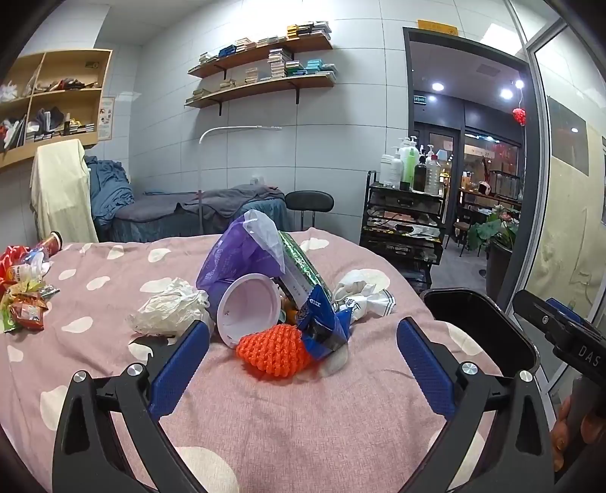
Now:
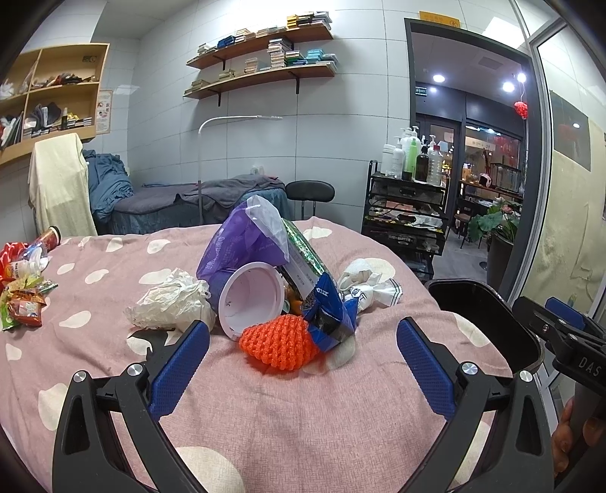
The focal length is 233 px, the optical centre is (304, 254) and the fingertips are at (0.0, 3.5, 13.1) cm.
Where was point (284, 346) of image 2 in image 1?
[278, 354]
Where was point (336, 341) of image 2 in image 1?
[329, 349]
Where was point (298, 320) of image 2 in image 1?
[292, 329]
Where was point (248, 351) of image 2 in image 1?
[245, 358]
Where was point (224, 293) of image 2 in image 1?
[223, 302]
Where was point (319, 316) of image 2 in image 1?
[312, 326]
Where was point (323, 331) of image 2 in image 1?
[315, 340]
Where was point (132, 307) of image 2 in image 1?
[134, 315]
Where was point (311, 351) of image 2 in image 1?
[304, 359]
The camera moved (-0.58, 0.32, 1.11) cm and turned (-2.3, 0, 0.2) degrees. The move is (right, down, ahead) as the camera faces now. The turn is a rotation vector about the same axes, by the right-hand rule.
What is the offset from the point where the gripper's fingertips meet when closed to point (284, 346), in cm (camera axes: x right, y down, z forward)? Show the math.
Match in image 1: (278, 354)
Lens distortion: small
With the camera's turn undone = (278, 354) rotated by (2.3, 0, -0.2) degrees = (279, 343)
Disparity in x = 279 - 284 = -5 px, too small to triangulate
Depth by eye ~ 18.5 cm
Right of the camera ~ -1.7 cm
Down from the camera ~ 7.7 cm
From the fingertips = (right, down, depth) - fingertips = (-1.7, 7.7, 18.5) - (0.0, 3.5, 13.1) = (-1.7, 4.2, 5.4) cm
Between the fingers? no
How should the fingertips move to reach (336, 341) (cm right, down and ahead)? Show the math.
Match in image 1: (329, 349)
Lens distortion: small
With the camera's turn undone = (329, 349) rotated by (2.3, 0, -0.2) degrees = (329, 338)
Disparity in x = 329 - 336 = -7 px, too small to triangulate
Depth by eye ~ 19.6 cm
Right of the camera ~ 2.9 cm
Down from the camera ~ 7.7 cm
From the fingertips = (right, down, depth) - fingertips = (2.9, 7.7, 19.6) - (0.0, 3.5, 13.1) = (2.9, 4.2, 6.5) cm
Between the fingers? no
